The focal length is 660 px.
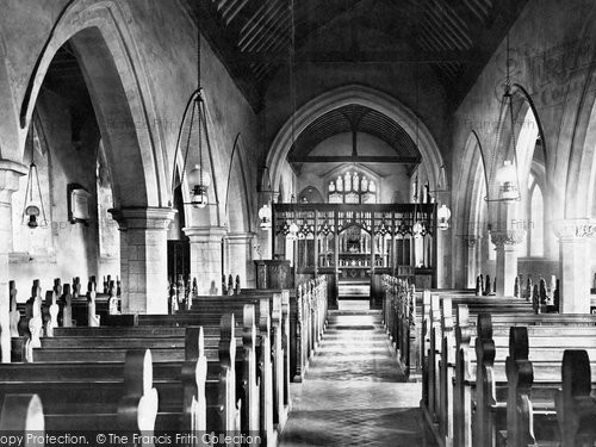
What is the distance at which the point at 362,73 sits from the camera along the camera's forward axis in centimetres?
1606

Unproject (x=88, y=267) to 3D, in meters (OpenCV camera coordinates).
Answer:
(-4.25, 0.90, 13.41)

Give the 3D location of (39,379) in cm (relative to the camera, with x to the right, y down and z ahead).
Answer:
(-128, 77, 326)

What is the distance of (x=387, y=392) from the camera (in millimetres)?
6958

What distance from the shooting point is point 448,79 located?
50.2ft

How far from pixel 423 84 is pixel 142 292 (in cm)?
1016

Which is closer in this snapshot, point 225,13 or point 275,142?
point 225,13

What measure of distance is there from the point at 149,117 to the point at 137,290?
2.18 m

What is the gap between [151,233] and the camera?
8397mm

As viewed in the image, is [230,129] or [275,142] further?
[275,142]

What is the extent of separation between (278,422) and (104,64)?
4.46 meters

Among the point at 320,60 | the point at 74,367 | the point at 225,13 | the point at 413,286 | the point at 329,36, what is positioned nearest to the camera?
the point at 74,367

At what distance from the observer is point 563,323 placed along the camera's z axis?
605 cm

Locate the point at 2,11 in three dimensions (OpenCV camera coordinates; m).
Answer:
(-2.13, -1.53, 4.75)

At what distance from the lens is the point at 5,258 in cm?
475

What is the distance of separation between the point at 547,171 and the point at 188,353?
735 centimetres

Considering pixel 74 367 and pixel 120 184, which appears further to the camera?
pixel 120 184

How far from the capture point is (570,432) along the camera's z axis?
5.45 feet

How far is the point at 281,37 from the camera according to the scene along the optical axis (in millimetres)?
14189

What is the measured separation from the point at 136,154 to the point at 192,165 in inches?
147

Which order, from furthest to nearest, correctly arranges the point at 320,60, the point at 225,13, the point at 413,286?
the point at 320,60, the point at 225,13, the point at 413,286

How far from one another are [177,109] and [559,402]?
819 cm

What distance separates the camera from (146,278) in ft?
27.5
